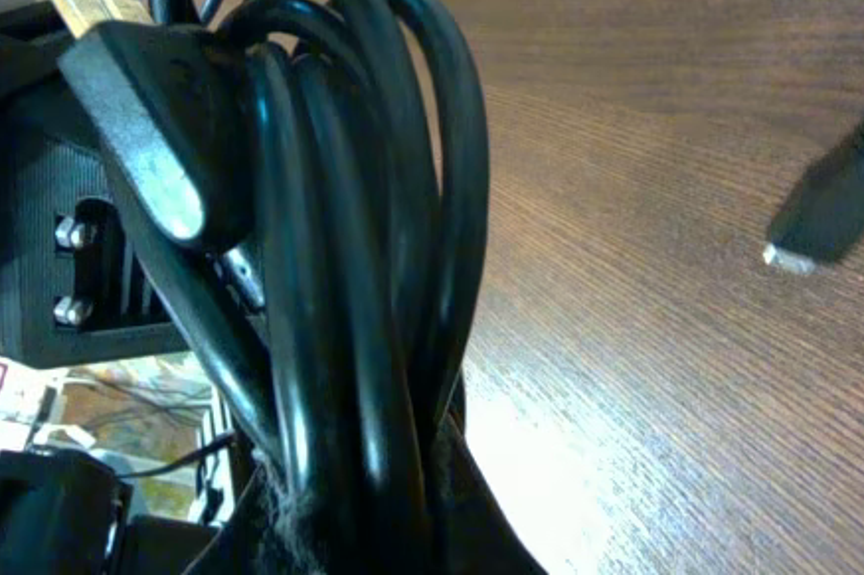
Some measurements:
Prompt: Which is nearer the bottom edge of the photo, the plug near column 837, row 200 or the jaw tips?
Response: the jaw tips

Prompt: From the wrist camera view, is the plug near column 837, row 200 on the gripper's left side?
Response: nope

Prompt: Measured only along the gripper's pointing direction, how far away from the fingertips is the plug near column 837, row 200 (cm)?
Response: 9.9

